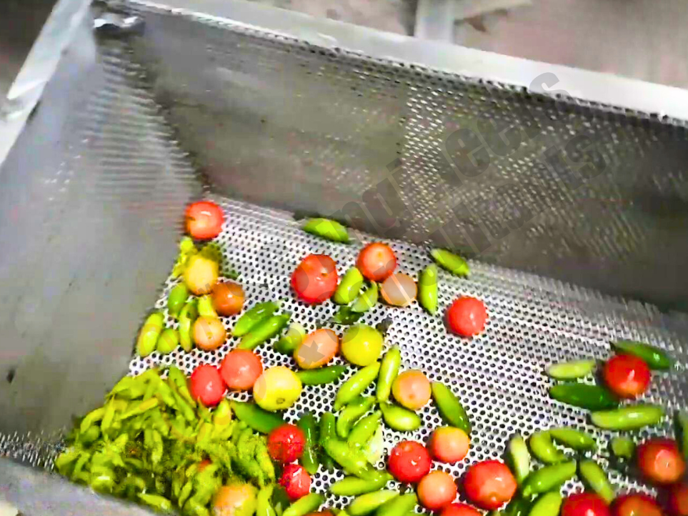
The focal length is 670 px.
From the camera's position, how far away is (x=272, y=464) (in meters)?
0.88

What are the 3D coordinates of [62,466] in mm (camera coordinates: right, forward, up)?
(-348, 847, -258)

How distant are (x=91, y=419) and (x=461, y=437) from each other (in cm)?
49

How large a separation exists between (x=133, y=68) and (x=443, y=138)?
400mm

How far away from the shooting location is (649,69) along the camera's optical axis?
990 mm

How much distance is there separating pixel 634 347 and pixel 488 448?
0.25 m

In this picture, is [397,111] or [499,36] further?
[499,36]

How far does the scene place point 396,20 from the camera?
3.38 ft

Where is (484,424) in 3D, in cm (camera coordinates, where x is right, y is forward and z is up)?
(19, 92, -23)

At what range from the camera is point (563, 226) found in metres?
0.90

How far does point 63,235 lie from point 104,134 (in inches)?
5.4

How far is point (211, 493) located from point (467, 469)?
33 centimetres

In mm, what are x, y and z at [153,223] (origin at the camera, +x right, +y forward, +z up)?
(-278, 991, 51)

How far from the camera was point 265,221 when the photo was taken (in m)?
1.07

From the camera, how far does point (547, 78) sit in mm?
720

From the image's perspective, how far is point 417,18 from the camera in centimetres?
102

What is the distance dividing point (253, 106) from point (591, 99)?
414 millimetres

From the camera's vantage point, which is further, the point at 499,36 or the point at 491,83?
the point at 499,36

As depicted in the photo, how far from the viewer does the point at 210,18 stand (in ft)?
2.54

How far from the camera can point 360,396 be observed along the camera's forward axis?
36.6 inches
